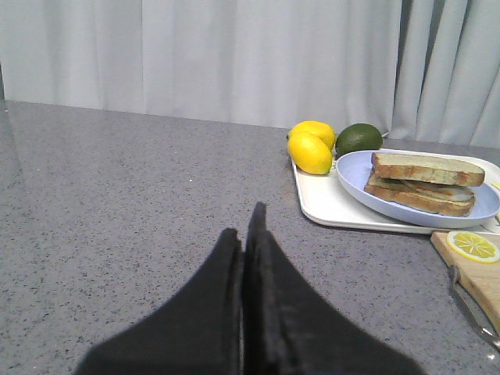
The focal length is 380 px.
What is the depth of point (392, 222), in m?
0.509
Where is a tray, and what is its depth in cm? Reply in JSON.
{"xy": [326, 203], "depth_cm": 54.1}
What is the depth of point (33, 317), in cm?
32.4
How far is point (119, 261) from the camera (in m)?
0.396
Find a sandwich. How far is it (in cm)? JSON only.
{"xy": [430, 183], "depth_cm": 53.7}
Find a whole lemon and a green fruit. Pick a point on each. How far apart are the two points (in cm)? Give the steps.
Whole lemon: at (311, 155), depth ~ 59.7 cm
Green fruit: at (358, 137), depth ~ 65.4 cm
Offset across the image ~ 9.5 cm
Depth offset = 65.4 - 59.7 = 5.7 cm
Total distance = sqrt(offset across the image**2 + depth offset**2) = sqrt(9.5**2 + 5.7**2) = 11.1 cm
